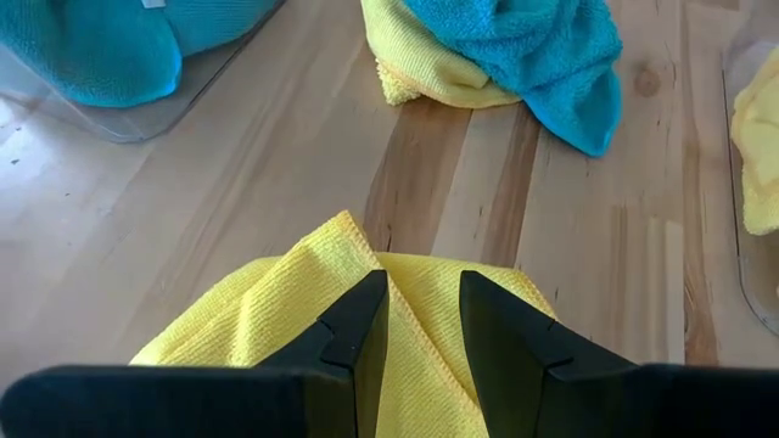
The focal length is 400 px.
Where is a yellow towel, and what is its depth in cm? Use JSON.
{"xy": [422, 68], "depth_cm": 23.2}
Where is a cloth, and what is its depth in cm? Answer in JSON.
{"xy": [756, 114], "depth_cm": 22.1}
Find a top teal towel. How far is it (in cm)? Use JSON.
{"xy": [104, 48], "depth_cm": 22.2}
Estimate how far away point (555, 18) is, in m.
0.232
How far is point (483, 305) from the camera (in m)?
0.083
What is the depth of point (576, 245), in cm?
21.3
